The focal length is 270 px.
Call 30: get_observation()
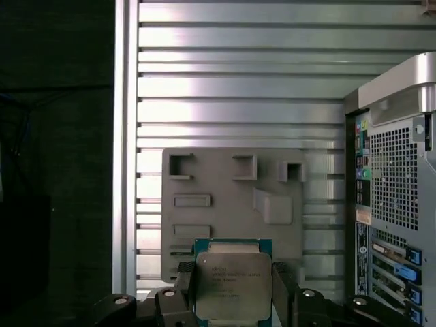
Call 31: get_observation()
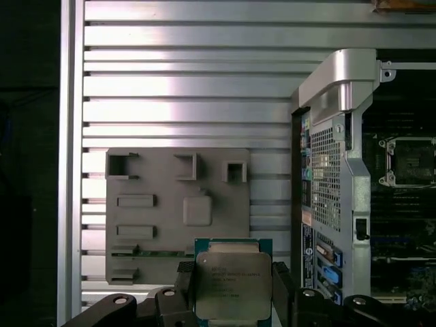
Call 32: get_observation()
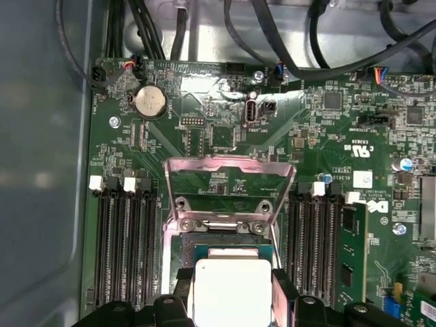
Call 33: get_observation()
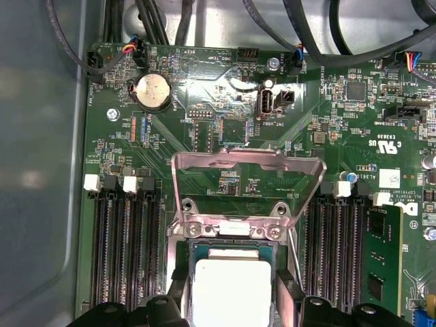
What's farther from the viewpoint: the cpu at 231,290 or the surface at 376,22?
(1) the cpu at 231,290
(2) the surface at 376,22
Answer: (2) the surface at 376,22
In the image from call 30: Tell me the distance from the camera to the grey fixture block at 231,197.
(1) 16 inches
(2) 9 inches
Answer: (1) 16 inches
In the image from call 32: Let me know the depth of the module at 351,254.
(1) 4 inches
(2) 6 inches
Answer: (2) 6 inches
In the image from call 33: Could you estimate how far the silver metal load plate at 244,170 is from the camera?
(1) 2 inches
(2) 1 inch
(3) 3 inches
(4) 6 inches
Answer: (4) 6 inches
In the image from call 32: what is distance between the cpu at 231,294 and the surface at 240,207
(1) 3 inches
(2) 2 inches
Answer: (2) 2 inches
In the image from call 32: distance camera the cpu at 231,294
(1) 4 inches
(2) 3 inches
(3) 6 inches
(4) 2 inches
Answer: (3) 6 inches
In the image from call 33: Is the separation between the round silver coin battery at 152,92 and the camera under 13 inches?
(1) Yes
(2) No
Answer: (1) Yes
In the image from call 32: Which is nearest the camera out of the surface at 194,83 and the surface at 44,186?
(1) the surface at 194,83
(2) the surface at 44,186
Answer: (2) the surface at 44,186
